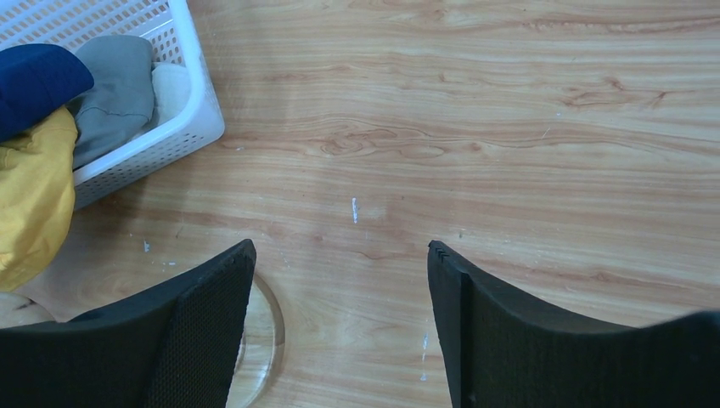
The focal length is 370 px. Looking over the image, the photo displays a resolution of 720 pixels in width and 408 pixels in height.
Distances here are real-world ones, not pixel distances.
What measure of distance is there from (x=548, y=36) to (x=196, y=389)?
16.50 inches

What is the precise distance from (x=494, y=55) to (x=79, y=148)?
0.417 m

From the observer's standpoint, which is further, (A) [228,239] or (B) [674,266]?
(A) [228,239]

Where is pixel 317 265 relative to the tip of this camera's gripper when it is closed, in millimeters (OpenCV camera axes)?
(-34, 46, 227)

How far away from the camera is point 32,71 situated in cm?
31.8

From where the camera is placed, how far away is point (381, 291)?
0.356 m

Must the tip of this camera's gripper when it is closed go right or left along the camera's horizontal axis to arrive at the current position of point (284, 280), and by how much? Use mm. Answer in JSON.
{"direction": "left", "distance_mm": 70}

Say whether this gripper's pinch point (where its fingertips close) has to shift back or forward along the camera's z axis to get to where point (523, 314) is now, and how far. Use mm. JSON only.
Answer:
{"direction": "back", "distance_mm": 74}

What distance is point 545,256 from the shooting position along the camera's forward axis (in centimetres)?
32.9

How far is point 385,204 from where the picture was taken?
1.218 ft

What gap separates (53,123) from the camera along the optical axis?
1.067 feet

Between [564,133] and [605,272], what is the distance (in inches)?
5.20

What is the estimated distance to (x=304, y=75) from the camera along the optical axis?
0.420 m

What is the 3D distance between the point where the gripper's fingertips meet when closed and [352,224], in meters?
0.226

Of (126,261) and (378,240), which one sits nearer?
(378,240)

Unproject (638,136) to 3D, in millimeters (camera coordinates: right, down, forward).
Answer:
(258, -60, 330)

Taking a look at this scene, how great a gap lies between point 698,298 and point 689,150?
0.420ft

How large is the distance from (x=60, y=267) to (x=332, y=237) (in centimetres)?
35.2

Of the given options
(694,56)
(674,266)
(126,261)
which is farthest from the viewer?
(126,261)

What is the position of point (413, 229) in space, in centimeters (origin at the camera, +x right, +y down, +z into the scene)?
(5.7, 2.7, 36.1)

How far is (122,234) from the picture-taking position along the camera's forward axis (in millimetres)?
436

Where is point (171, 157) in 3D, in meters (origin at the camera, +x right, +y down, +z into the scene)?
(-0.210, -0.050, 0.411)

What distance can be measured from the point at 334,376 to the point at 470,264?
0.287m

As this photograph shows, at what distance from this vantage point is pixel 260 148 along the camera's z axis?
0.416m

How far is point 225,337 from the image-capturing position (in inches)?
4.50

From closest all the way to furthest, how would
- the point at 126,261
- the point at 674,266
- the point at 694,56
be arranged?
the point at 674,266
the point at 694,56
the point at 126,261

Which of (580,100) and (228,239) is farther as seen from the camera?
(228,239)
